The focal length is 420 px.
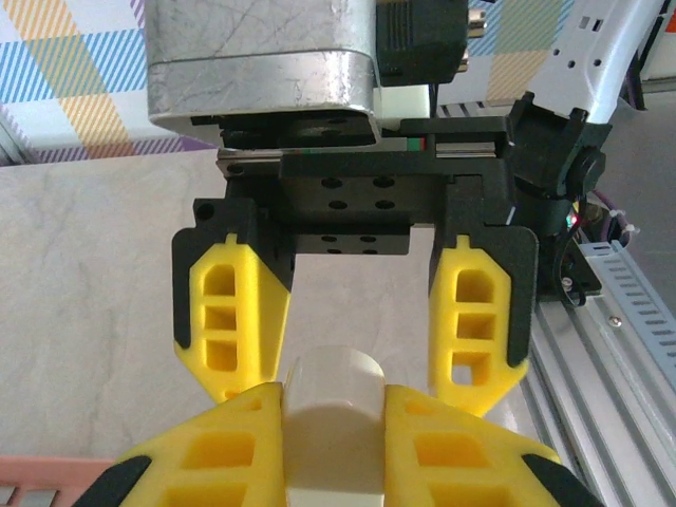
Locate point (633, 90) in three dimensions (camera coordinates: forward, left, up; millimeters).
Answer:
(617, -453, 247)

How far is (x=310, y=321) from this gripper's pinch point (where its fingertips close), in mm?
316

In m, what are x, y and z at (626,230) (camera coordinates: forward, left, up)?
(0.450, -0.323, 0.026)

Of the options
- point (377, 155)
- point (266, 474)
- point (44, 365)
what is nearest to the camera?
point (266, 474)

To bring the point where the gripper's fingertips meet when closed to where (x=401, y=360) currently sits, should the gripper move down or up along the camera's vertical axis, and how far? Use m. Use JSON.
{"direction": "down", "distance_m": 0.059}

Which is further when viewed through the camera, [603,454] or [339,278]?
[339,278]

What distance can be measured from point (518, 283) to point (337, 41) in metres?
0.08

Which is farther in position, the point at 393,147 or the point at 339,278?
the point at 339,278

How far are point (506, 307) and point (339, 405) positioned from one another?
0.06 m

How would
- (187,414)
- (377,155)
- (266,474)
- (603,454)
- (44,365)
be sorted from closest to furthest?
(266,474) < (377,155) < (603,454) < (187,414) < (44,365)

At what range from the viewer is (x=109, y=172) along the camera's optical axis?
0.63 metres

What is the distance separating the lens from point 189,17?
74 millimetres

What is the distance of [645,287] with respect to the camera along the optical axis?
400 mm

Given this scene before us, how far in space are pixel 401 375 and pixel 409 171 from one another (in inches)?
10.66

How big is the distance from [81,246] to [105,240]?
0.03 metres

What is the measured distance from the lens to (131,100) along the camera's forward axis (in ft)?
2.23

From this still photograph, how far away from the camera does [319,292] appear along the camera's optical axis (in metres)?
0.43

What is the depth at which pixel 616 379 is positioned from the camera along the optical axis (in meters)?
0.34

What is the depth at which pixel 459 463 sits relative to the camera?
0.231 feet

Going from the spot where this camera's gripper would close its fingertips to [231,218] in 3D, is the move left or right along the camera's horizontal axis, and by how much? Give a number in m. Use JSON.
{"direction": "left", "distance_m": 0.033}

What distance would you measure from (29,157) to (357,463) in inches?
34.69

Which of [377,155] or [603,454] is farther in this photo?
[603,454]

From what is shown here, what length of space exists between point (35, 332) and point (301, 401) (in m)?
0.47

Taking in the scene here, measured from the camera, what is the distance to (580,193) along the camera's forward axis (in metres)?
0.37

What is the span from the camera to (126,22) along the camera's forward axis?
598mm

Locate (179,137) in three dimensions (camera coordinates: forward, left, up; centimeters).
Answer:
(72.6, 26.9, 20.6)

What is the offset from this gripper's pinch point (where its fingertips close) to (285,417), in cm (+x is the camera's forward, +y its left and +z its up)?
(-1.6, 0.9, 0.5)
